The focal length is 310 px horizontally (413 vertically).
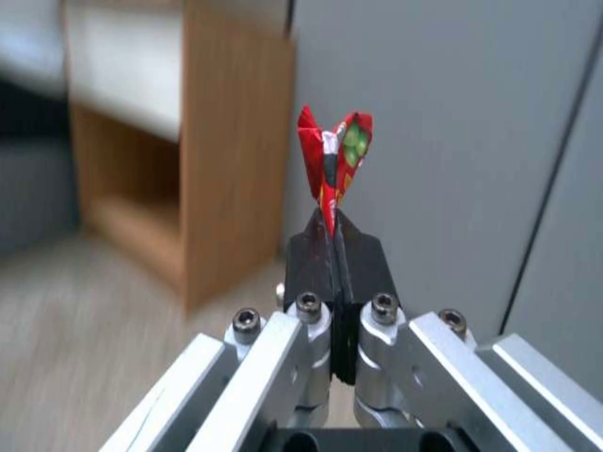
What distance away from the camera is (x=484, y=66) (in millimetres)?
478

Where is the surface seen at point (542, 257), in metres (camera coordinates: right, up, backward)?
(0.383, -0.036, -0.480)

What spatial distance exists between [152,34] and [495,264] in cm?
64.4

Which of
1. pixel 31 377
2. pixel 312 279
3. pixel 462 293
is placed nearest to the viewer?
pixel 312 279

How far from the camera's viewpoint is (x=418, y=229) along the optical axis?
0.599m

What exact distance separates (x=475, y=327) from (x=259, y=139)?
1.675 feet

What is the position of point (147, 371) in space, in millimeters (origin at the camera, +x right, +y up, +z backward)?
(-254, -180, -508)

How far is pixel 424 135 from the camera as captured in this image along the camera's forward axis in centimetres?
55.7

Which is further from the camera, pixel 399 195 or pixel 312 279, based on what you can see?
pixel 399 195

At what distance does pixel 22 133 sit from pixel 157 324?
433mm

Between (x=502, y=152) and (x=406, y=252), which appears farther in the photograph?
(x=406, y=252)

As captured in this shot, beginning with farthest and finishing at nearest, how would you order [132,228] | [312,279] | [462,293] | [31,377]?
[132,228]
[462,293]
[31,377]
[312,279]

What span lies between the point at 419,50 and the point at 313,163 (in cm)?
49.3

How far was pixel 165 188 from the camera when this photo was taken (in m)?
0.907

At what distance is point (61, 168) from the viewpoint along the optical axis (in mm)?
723

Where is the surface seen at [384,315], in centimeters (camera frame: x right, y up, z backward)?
(2.5, -2.0, -9.2)

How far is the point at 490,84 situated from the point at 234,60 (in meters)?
0.430

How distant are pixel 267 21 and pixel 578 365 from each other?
78.0cm

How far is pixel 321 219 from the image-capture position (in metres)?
0.134

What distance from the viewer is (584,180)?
0.436m

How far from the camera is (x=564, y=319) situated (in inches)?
18.73

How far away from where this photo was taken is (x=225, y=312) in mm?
652

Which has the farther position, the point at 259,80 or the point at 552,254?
the point at 259,80
